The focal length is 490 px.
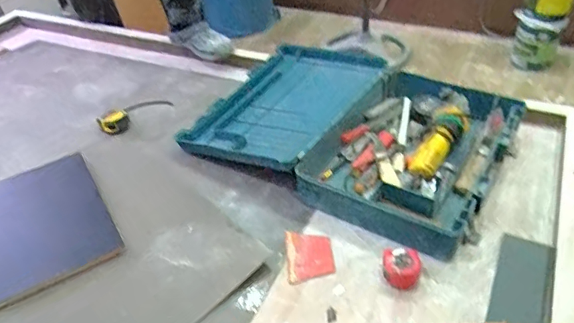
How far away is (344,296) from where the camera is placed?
84.9 centimetres

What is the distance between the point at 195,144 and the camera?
1.168 metres

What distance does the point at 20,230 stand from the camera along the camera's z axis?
1.065 metres

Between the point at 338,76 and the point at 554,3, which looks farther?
the point at 554,3

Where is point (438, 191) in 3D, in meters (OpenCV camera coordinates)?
(0.310, 0.062, 1.011)

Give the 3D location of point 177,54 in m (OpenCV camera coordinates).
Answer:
(-0.344, -0.335, 1.551)

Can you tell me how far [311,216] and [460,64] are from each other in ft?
4.856

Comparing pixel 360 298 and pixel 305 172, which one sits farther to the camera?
pixel 305 172

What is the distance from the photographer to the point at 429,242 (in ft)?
2.946

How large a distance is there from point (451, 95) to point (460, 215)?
1.312 ft

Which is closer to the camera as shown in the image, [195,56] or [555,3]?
[195,56]

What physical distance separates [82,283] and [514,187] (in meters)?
0.883

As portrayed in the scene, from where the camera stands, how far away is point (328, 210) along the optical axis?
101.5cm

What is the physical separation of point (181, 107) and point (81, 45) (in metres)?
0.456

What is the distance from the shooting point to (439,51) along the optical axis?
2283mm

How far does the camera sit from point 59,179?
1.045 meters

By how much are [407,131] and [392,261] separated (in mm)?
438

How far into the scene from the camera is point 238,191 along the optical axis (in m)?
1.055

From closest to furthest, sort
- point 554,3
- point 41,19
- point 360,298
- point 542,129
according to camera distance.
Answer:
1. point 360,298
2. point 542,129
3. point 41,19
4. point 554,3

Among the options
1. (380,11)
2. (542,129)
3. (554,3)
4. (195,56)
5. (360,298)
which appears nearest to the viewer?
(360,298)

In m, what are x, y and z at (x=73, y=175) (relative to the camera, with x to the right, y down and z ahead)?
(-0.454, 0.029, 1.049)

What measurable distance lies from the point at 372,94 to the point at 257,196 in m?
0.413

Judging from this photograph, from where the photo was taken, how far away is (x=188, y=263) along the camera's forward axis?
914mm
